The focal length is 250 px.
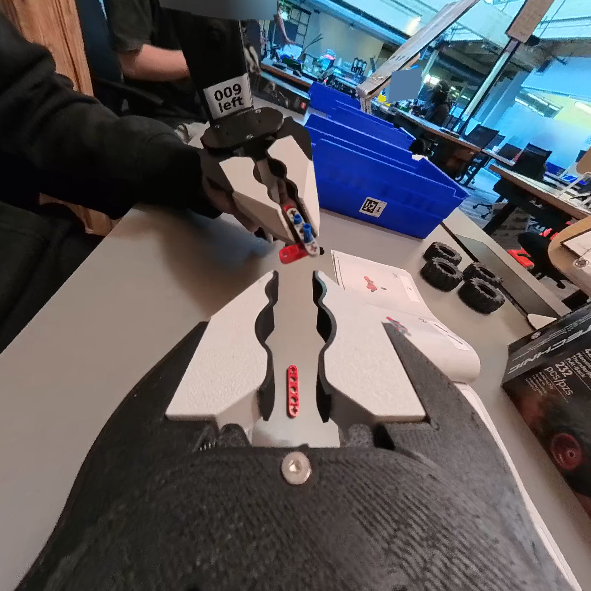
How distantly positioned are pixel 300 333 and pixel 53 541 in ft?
0.636

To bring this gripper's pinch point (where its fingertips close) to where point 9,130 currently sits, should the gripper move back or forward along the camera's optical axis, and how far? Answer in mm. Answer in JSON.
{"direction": "forward", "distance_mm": 93}

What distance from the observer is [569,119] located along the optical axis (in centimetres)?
421.2

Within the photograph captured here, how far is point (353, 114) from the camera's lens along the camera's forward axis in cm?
78.2

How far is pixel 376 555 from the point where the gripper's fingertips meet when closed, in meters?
0.127

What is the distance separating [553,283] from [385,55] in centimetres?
559.4

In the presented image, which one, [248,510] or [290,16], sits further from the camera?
[290,16]

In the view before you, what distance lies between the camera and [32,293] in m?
0.227

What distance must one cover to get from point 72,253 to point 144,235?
0.103 meters

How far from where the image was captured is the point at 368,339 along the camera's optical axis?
8.6cm

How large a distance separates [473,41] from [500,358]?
7149 millimetres

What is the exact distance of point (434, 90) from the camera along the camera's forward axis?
139.60 inches

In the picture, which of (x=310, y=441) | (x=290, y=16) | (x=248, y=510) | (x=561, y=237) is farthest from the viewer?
(x=290, y=16)

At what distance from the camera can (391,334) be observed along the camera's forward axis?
0.089 metres

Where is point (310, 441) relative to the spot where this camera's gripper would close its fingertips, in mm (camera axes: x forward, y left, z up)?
(16, -10, -113)

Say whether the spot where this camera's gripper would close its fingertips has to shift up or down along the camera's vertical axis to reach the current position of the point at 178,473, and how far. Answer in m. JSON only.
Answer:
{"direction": "down", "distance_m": 0.049}

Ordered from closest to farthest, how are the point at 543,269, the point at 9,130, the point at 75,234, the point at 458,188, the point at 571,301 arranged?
the point at 9,130 → the point at 75,234 → the point at 458,188 → the point at 571,301 → the point at 543,269

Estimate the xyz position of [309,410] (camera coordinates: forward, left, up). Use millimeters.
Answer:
(183, -10, -85)

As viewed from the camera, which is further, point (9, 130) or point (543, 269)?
point (543, 269)

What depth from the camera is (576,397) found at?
0.210 meters

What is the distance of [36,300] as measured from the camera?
227 mm

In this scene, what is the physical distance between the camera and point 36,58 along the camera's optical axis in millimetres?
244

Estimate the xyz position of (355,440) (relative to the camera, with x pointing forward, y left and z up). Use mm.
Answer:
(58, -14, -34)

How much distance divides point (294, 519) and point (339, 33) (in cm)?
698.7

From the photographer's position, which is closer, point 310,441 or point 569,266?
point 310,441

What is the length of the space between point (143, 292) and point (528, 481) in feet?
1.142

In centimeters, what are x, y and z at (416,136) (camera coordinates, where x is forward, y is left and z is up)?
(307.0, -149.2, 196.5)
